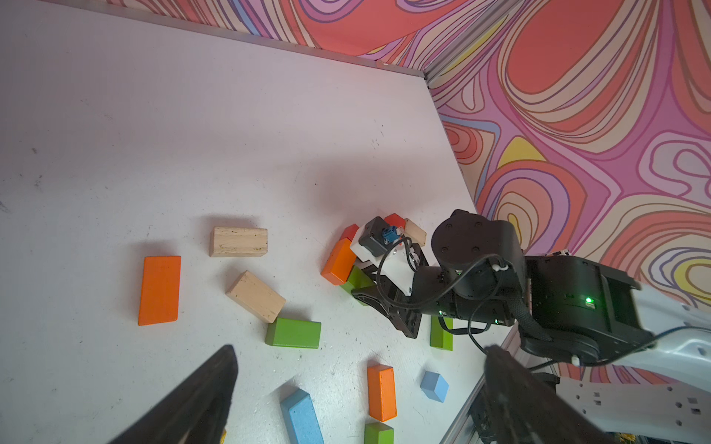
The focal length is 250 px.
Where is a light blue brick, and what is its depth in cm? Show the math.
Position in the image: (435, 387)
Opposite edges: (422, 381), (447, 391)
Size in pixels = sqrt((447 - 422)^2 + (391 - 381)^2) = 27 px
True size: about 4.3 cm
Depth = focal length * true size / size in pixels = 250 * 4.3 / 27 = 39.8 cm
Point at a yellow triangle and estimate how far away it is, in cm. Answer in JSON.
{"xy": [519, 150], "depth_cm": 66.3}
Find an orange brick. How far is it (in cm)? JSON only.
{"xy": [161, 267], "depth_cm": 24.4}
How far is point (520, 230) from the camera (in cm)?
70.1
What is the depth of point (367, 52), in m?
0.599
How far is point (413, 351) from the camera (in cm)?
43.7
